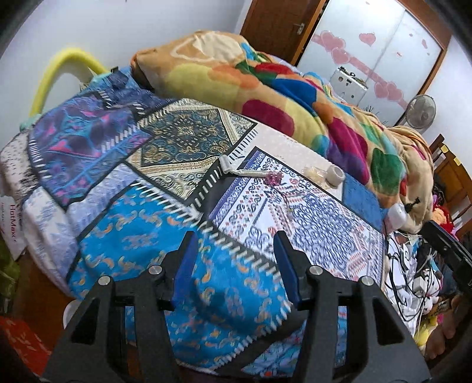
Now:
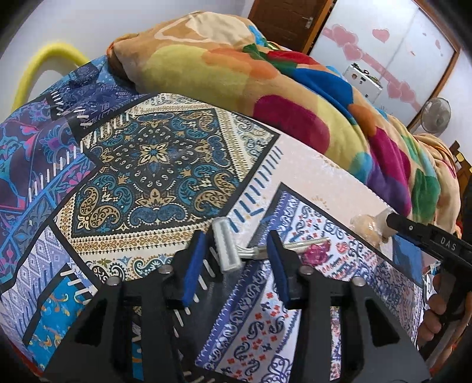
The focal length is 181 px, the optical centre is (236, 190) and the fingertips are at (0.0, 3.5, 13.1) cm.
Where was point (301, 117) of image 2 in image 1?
[273, 113]
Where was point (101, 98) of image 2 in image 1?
[144, 99]
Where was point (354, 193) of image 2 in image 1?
[306, 156]
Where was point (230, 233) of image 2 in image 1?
[228, 161]
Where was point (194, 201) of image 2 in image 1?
[209, 150]
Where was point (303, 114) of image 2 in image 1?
[275, 111]
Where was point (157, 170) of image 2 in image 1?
[189, 138]
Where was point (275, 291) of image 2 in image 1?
[250, 191]
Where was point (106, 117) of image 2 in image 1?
[152, 111]
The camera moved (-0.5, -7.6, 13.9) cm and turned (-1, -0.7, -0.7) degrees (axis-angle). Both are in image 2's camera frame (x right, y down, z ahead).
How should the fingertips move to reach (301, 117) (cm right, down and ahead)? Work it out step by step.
Same point in image 1: (273, 113)
Lens distortion: too large to triangulate
Depth ≈ 25.0 cm
Right of the camera ≈ 10.1 cm
Down from the camera ≈ -11.3 cm
Offset = (right, down, depth) - fingertips = (10.1, -11.3, 25.0) - (0.0, 3.5, 13.1) = (10.1, -14.8, 11.9) cm
Between the fingers? no
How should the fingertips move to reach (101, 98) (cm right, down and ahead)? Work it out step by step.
Same point in image 1: (144, 99)
Lens distortion: too large to triangulate
Depth ≈ 17.1 cm
Right of the camera ≈ -18.5 cm
Down from the camera ≈ -12.5 cm
Offset = (right, down, depth) - fingertips = (-18.5, -12.5, 17.1) - (0.0, 3.5, 13.1) = (-18.5, -16.0, 4.0) cm
Between the fingers? no
